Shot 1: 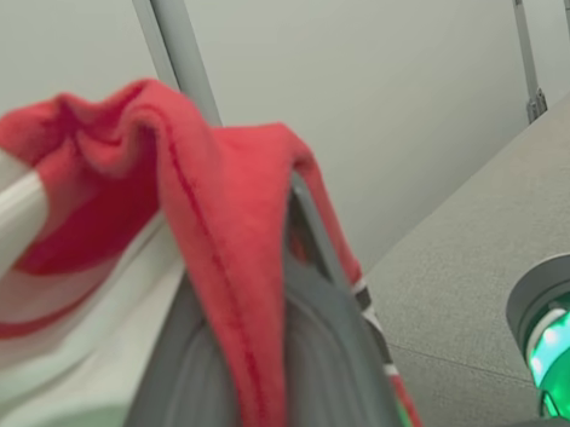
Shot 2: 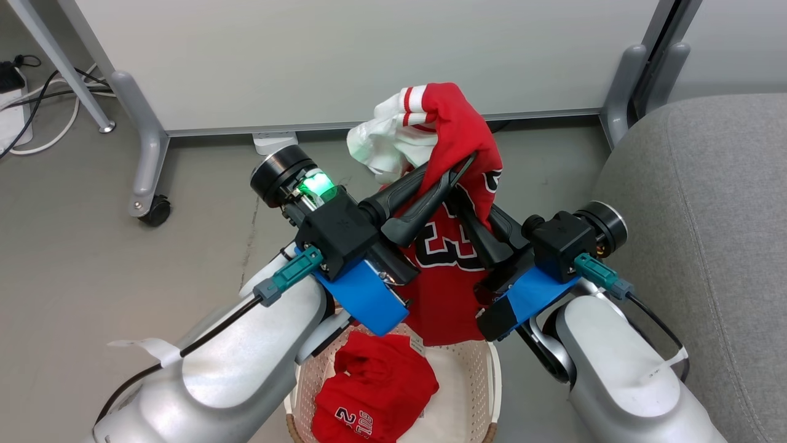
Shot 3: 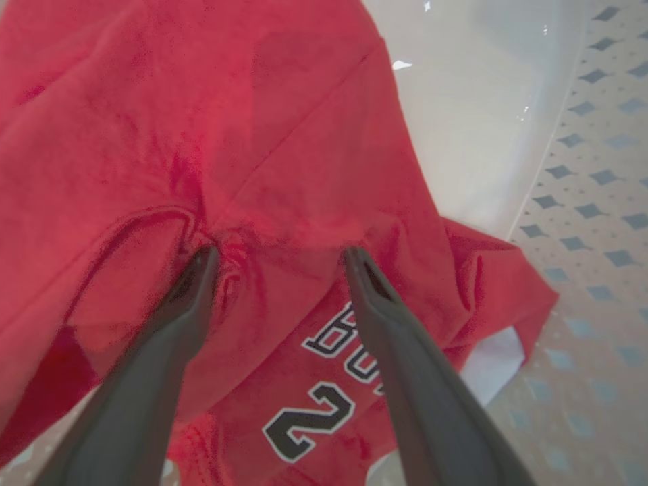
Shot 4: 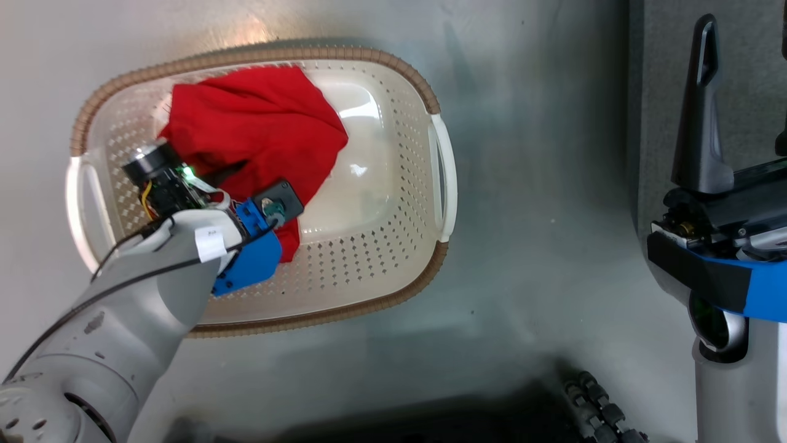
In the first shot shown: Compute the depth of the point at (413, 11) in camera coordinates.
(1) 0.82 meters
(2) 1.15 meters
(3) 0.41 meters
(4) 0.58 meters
(2)

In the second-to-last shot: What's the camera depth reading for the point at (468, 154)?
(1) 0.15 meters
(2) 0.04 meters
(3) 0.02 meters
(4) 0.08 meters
(1)

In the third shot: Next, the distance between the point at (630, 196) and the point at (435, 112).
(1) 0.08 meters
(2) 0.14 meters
(1)

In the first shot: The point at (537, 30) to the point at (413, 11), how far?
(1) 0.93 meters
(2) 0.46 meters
(2)

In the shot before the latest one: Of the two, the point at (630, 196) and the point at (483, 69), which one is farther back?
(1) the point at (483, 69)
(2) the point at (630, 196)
(1)

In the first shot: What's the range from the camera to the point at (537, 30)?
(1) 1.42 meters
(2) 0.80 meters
(1)

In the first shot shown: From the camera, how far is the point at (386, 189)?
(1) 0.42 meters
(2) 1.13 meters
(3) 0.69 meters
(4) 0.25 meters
(2)

